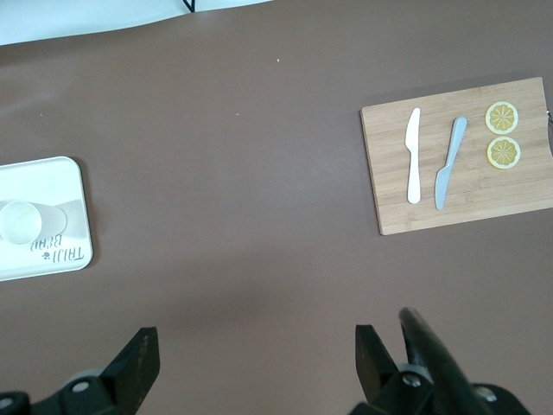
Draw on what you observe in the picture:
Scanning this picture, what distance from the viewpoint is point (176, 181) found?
63.9 centimetres

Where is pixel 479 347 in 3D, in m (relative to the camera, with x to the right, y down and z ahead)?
(0.378, 0.261, 0.625)

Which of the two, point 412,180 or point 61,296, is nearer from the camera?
point 412,180

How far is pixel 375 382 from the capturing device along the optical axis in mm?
117

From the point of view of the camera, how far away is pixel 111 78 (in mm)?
640

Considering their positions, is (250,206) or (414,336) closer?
(414,336)

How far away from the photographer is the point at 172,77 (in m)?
0.636

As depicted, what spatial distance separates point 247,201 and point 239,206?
0.058 ft

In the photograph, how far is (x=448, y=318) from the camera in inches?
24.65

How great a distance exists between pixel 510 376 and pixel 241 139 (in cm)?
67.5

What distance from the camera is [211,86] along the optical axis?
0.634 metres

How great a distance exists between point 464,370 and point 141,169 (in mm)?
722

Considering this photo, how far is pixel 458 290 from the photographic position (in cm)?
62.5

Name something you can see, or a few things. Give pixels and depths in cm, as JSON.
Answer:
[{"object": "wooden cutting board", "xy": [389, 172], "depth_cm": 61.3}, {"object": "tray", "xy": [60, 202], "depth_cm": 64.3}, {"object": "cup", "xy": [18, 222], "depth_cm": 58.0}]

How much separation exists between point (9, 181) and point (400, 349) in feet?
2.679

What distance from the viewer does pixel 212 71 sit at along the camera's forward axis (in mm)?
634

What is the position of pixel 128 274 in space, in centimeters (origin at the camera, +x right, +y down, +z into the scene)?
(-29.1, 12.7, 64.4)

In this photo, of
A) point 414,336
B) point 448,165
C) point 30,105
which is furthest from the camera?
point 30,105
